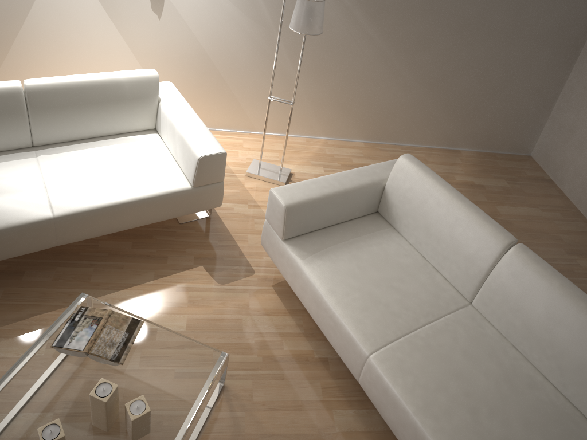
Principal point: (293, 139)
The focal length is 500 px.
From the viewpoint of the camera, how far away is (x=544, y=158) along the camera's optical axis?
14.0 ft

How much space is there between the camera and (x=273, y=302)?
2.63 m

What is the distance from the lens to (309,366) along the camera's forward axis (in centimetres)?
234

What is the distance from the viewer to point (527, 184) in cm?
402

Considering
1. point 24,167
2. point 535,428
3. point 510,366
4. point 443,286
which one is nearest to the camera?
point 535,428

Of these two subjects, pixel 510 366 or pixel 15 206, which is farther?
pixel 15 206

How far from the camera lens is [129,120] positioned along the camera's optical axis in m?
2.99

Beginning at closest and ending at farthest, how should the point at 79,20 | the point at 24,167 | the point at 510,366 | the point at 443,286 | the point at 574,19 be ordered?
the point at 510,366 → the point at 443,286 → the point at 24,167 → the point at 79,20 → the point at 574,19

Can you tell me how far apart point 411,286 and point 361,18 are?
2.00 meters

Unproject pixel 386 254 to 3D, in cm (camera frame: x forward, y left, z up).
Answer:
(249, -46, -57)

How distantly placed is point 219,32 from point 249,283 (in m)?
1.77

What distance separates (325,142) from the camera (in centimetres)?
408

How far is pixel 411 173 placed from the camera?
259 cm

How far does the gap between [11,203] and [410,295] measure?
1.91 metres

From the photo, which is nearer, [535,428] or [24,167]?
[535,428]

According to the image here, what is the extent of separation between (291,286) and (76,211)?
3.63 feet

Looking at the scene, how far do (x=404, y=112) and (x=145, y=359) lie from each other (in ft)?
9.14

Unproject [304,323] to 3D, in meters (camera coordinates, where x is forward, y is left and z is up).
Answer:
(2.55, -0.05, -0.93)

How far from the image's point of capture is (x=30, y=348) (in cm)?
194

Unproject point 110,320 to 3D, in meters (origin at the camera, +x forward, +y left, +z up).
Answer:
(2.04, 0.75, -0.74)

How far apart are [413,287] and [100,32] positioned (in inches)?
103

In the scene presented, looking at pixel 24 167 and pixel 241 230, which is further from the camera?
pixel 241 230

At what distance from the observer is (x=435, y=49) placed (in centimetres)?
379
